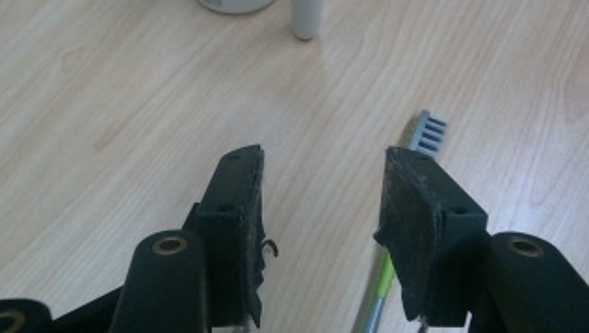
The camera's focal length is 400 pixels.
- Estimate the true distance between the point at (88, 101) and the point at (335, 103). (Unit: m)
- Roughly 0.151 m
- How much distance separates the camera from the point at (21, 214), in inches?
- Roughly 8.6 in
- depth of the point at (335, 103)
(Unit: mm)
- Roughly 241 mm
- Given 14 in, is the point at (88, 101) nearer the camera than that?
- Yes
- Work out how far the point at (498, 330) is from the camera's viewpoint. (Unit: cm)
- Roughly 6.9 cm
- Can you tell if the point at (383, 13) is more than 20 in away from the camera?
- No
